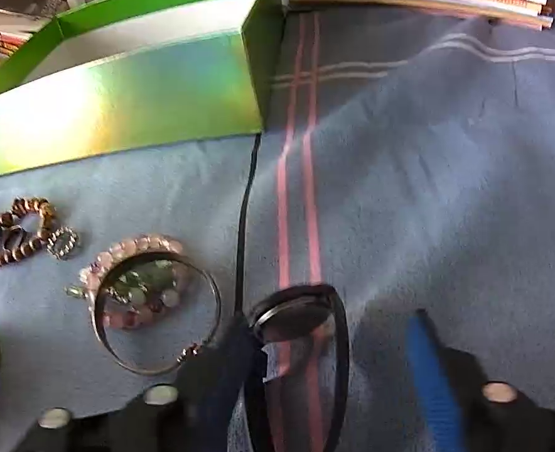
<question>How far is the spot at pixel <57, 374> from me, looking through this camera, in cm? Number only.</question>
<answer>15.9</answer>
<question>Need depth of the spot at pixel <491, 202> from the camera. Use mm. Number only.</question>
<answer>178</answer>
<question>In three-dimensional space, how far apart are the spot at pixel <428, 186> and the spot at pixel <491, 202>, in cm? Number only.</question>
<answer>3.5</answer>
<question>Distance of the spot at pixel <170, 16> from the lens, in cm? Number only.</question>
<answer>36.0</answer>
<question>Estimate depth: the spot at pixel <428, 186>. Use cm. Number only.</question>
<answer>19.3</answer>
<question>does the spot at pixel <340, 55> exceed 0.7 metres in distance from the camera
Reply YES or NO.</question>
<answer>NO</answer>
